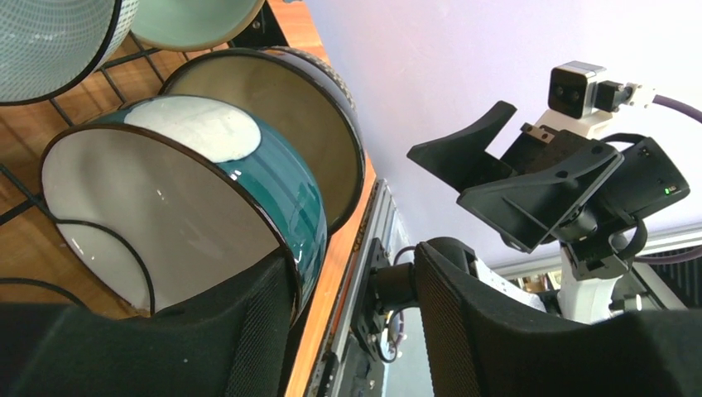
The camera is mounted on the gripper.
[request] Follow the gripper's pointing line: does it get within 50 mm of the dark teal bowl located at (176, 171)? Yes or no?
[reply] No.
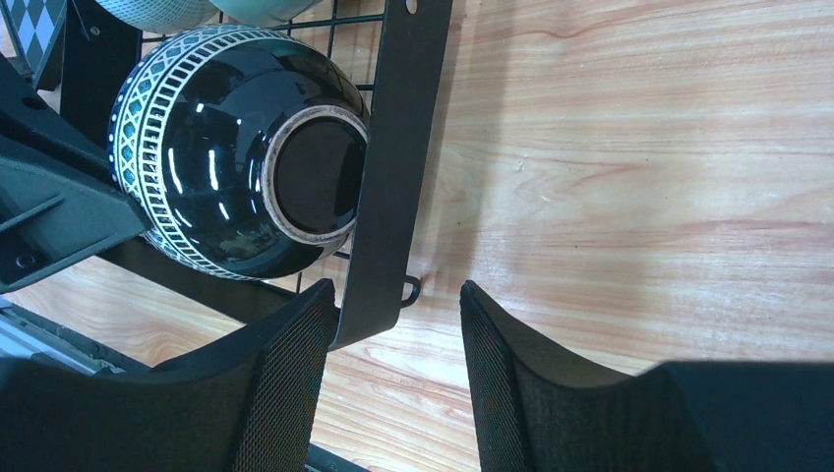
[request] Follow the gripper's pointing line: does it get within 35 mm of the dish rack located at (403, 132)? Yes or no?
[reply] Yes.
